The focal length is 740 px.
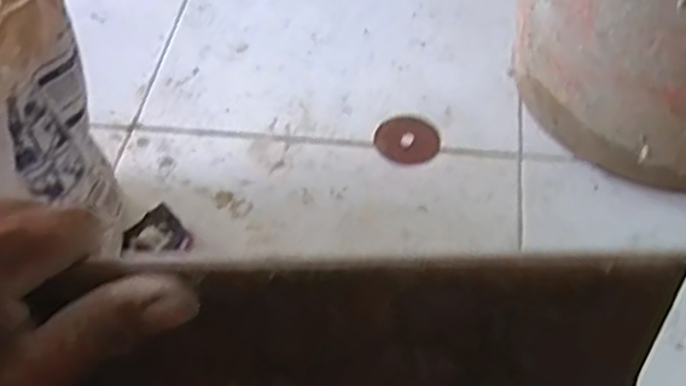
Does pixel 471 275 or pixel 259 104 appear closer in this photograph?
pixel 471 275

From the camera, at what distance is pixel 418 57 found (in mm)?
1037

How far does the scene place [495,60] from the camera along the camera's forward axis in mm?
1030

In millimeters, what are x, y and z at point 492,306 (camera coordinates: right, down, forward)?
(55, 42, 266)

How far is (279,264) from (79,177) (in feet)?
1.544

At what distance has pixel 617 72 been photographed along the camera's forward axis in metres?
0.752

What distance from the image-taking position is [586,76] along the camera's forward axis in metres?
0.791

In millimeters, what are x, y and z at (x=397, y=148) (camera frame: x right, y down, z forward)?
(71, -56, 939)

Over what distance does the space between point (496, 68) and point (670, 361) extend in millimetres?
467

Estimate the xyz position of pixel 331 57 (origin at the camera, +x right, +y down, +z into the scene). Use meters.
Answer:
(-0.015, -0.191, 1.042)

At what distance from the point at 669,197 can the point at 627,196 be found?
0.163 feet

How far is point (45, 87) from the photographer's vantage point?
0.627m

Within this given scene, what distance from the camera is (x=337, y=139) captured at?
954mm

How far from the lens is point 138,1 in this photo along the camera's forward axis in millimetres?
1157

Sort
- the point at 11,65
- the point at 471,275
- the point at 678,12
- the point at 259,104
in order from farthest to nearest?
the point at 259,104
the point at 678,12
the point at 11,65
the point at 471,275

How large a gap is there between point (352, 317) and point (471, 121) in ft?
2.349

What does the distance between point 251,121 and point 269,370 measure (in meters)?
0.699

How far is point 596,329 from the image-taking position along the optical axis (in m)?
0.280

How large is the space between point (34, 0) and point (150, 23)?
56.2 centimetres

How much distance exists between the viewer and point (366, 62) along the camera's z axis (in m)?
1.028

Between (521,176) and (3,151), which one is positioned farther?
(521,176)

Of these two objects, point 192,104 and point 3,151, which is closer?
point 3,151

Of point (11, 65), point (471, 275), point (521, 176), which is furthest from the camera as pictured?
point (521, 176)
